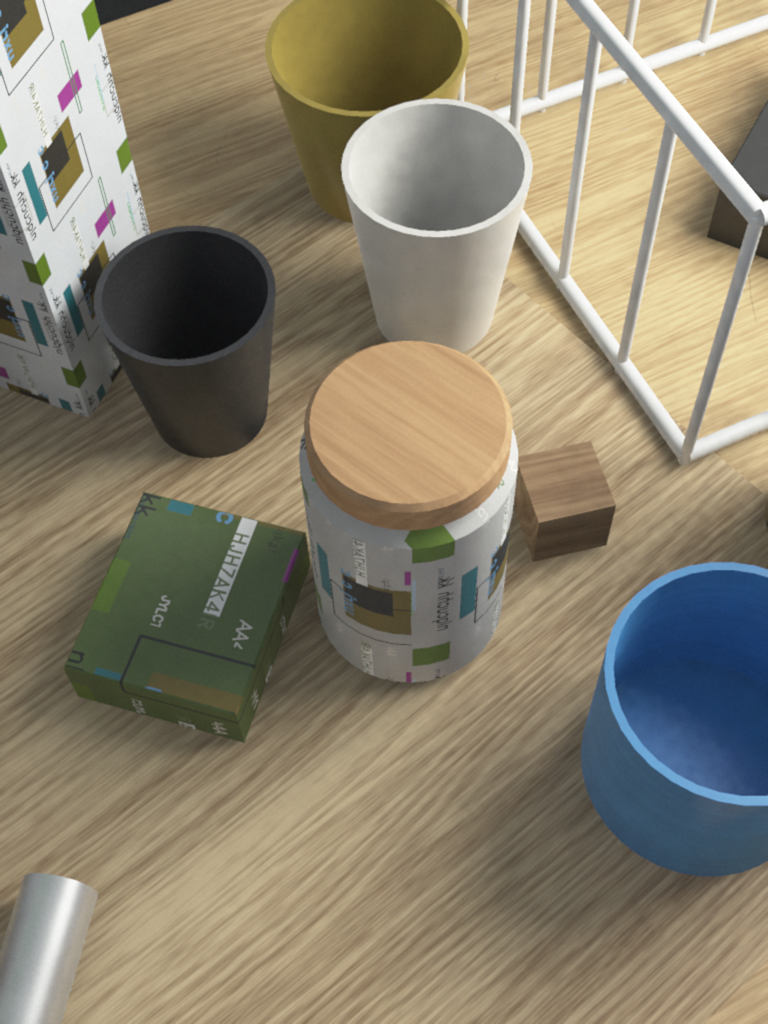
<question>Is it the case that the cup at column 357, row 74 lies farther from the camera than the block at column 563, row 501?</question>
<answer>yes</answer>
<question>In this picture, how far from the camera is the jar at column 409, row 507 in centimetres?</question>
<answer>approximately 42.6 centimeters</answer>
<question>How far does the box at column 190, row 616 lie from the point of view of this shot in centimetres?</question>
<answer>approximately 52.2 centimeters</answer>
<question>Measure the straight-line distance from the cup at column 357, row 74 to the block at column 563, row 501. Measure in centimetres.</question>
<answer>approximately 25.7 centimeters</answer>
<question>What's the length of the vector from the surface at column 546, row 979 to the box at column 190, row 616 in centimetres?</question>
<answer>approximately 18.5 centimeters</answer>
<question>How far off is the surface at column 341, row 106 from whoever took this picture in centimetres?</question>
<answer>approximately 67.5 centimeters</answer>
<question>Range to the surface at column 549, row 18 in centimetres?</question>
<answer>approximately 64.9 centimeters</answer>
